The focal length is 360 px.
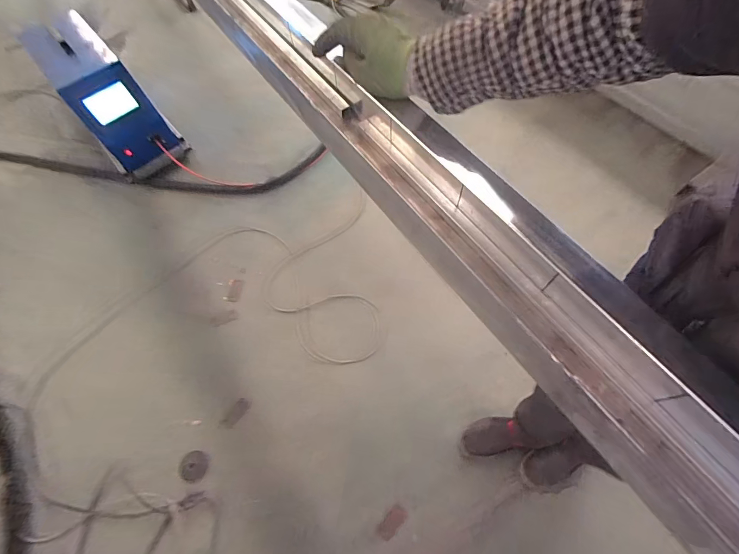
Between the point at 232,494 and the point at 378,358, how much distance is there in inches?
23.15

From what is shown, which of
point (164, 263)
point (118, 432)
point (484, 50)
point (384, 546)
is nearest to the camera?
point (484, 50)

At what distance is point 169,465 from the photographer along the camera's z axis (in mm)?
1059

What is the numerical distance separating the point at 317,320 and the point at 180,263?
1.950 feet

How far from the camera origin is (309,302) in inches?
51.33

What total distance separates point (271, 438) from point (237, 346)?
327mm

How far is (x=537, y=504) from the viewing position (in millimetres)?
1041

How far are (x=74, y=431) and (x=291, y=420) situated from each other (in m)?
0.67

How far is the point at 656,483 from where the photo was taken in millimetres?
334

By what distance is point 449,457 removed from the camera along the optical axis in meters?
1.08

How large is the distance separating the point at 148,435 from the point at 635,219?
1.88 m

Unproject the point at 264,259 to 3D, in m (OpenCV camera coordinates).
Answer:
(-0.403, -0.066, 1.378)

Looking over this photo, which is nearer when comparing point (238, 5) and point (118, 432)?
point (238, 5)

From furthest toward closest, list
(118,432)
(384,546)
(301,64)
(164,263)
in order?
(164,263)
(118,432)
(384,546)
(301,64)

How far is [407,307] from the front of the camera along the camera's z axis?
130.8 cm

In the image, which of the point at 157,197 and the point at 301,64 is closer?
the point at 301,64

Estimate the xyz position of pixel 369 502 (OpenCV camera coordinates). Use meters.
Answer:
(0.001, 0.651, 1.039)

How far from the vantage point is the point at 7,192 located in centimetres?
153.9

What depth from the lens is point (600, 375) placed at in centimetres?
35.5

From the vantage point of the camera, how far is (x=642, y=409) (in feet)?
1.10

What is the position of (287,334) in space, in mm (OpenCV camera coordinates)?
(-286, 200, 1256)

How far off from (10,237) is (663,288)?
2.06 metres
